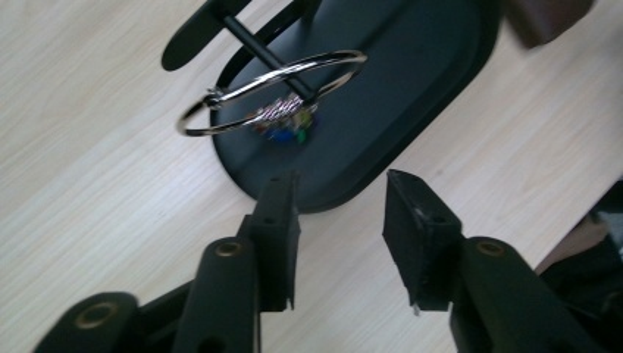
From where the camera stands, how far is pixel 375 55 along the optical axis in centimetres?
29.6

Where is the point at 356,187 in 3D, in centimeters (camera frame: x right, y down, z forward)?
(4.1, 1.0, 29.7)

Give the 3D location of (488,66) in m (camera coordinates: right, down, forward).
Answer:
(0.178, -0.111, 0.320)

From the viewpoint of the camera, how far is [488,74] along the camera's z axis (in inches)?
12.59

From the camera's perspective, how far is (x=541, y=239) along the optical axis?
13.24 inches

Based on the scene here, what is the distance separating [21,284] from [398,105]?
1.170 ft

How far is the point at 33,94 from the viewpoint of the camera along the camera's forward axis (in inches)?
9.90

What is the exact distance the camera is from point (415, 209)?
0.081 m

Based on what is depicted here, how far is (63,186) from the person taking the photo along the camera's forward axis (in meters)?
0.258

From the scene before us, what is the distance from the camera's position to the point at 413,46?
0.992 feet

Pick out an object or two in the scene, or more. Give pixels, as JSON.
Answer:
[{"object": "silver wire key ring", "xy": [271, 90]}]

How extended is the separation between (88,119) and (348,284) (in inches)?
10.54

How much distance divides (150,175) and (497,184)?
0.332 m

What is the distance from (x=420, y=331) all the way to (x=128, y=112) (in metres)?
0.339

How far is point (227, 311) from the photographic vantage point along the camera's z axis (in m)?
0.053

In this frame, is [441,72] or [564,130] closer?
[441,72]

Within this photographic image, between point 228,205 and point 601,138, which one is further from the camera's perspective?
point 601,138

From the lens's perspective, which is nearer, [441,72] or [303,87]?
[303,87]
